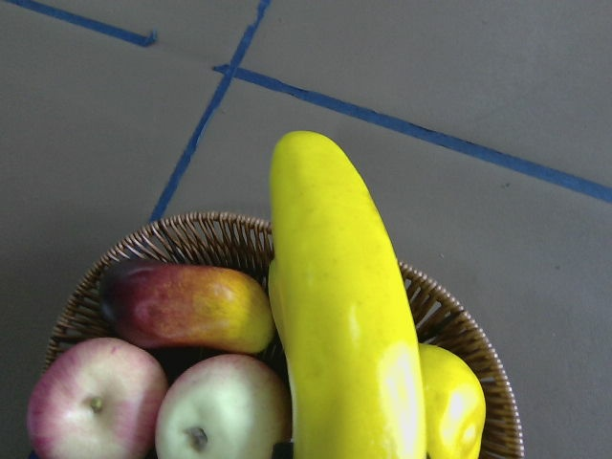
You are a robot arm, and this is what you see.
> Am I right that the surface at column 231, row 376 is closer to the camera than the surface at column 393, row 242, or not?
yes
> Is the surface at column 159, row 295 located more distant from the camera compared to the surface at column 47, row 89?
no
> Tell me if the surface at column 433, row 139 is beyond 70 centimeters from the camera.
no
